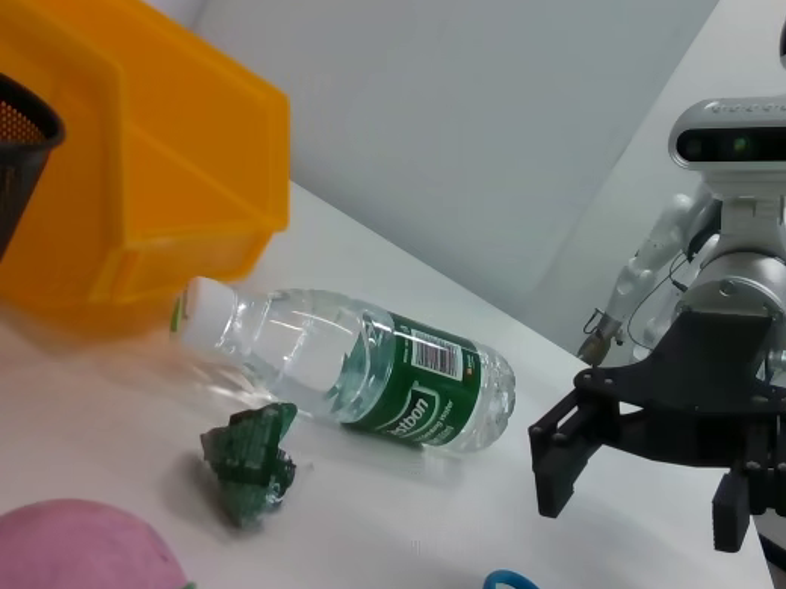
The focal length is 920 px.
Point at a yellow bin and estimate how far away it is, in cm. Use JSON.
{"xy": [162, 189], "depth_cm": 50.4}
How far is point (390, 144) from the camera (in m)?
0.854
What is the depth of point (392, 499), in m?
0.429
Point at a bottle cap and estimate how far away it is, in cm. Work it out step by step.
Location: (206, 305)
Edges: (188, 346), (216, 281)
Size in the image = sqrt((216 - 188)^2 + (346 - 281)^2) = 71 px
Physical size: about 3.1 cm
Distance = focal length * physical size / size in the image = 920 * 3.1 / 71 = 40.2 cm
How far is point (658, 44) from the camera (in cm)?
79.7
